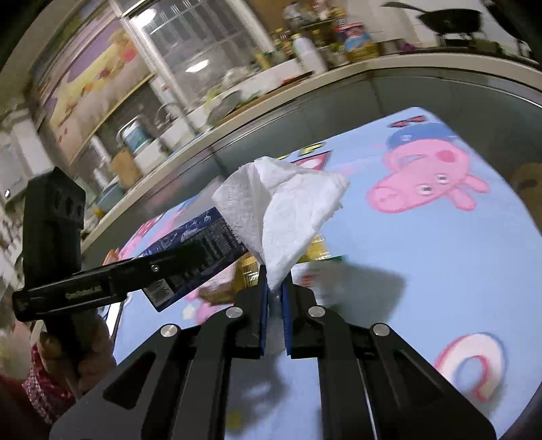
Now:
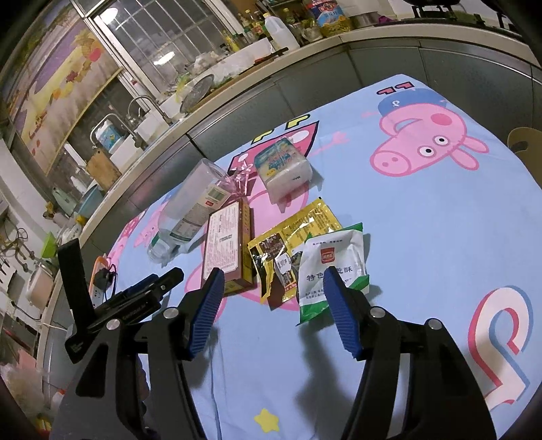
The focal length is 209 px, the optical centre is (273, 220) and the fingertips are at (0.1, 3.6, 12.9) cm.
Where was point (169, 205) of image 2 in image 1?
[184, 214]
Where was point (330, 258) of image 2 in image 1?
[310, 284]
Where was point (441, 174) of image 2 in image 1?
[435, 214]
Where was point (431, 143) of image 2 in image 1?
[431, 181]
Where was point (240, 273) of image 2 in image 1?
[231, 286]
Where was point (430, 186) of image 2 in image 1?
[421, 225]
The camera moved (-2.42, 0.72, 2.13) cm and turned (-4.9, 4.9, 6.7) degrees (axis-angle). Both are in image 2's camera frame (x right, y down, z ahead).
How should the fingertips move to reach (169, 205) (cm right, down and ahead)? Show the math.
Match in image 1: (184, 214)
Lens distortion: too large to triangulate
Estimated depth ≈ 29.8 cm
Right of the camera ≈ -16.2 cm
Down from the camera ≈ -2.4 cm
Offset = (right, down, depth) - fingertips = (-16.2, -2.4, 29.8) - (0.1, 3.6, 12.9) = (-16.3, -6.0, 16.9) cm
Would closing now pinch that exact spot? no
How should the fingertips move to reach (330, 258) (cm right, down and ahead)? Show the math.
Match in image 1: (310, 284)
Lens distortion: small
Corrected for the turn = (310, 284) rotated by (4.9, -4.9, -6.7) degrees = (297, 261)
Shift in x = 297 - 330 = -33 px
Pixels from centre = 297 - 273 = 24 px
Depth = (focal length * move right - pixels from centre * move ahead) / shift = (209 * (-2.42) - 24 * 2.13) / (-33) = (-505.78 - 51.12) / (-33) = -556.9 / (-33) = 16.9 cm
Right of the camera ≈ 4.9 cm
Down from the camera ≈ 3.2 cm
Offset = (right, down, depth) - fingertips = (4.9, 3.2, 16.9) - (0.1, 3.6, 12.9) = (4.8, -0.4, 4.0) cm
Would closing now pinch that exact spot? no
